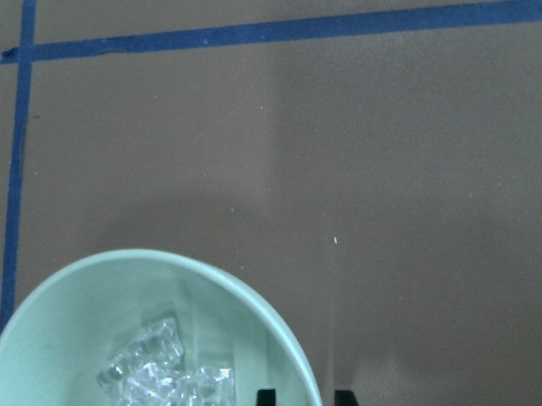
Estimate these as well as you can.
Camera distance of point <395, 36> (centimeters)? 17.7
Where in the image do you see any ice, and how far from the camera (in centimeters)? <162, 372>, 18.5 centimetres
